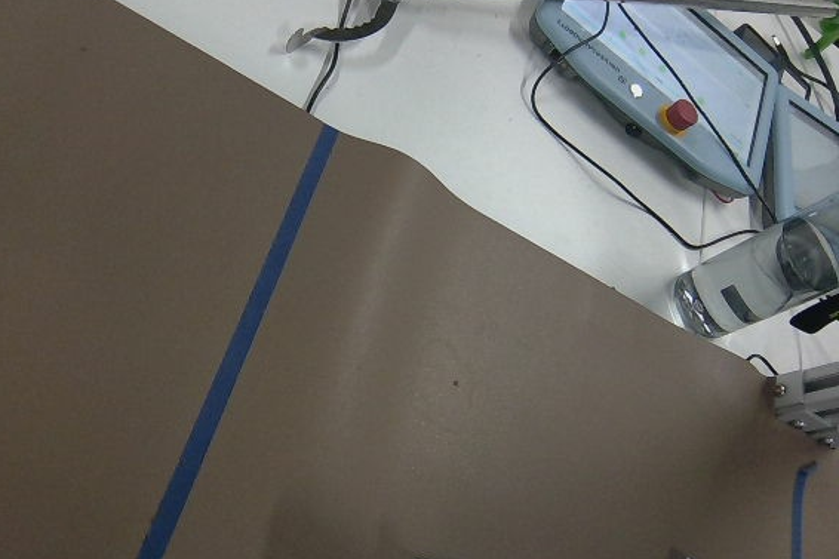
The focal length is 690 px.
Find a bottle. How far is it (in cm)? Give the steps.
Location: (784, 267)
Endpoints: (750, 237), (785, 307)
Span in the image = sqrt((785 - 750)**2 + (307 - 237)**2) = 78 px
Real span ~ 6.5 cm
Depth = focal length * real span / span in the image = 690 * 6.5 / 78 = 57.5 cm
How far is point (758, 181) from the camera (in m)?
0.716
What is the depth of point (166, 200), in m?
0.346
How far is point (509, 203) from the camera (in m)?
0.596
